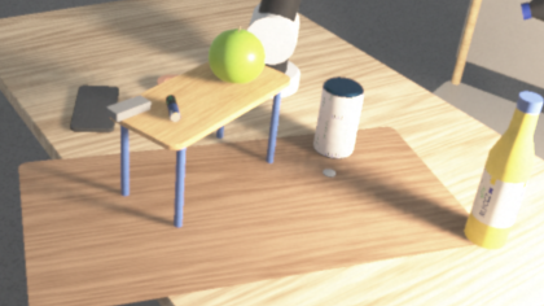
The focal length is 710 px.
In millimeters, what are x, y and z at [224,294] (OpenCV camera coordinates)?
(-59, 176, 892)

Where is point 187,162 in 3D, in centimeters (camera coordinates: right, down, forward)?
(-13.4, 1.5, 111.9)

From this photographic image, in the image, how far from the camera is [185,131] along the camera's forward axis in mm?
923

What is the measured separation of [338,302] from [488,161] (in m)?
0.282

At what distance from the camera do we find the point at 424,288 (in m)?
0.940

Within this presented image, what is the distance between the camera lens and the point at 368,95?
1.372m

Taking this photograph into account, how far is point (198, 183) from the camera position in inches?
42.41

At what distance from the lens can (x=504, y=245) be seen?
3.375 ft

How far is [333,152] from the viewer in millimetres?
1159

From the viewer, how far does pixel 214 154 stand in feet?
3.758

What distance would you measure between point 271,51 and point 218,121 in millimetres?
357

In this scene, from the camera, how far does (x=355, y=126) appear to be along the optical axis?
3.768 feet

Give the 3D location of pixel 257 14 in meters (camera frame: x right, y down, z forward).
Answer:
(-0.027, -0.249, 1.273)

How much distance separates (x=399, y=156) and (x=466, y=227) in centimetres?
20.4

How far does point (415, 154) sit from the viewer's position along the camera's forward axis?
1.207 metres
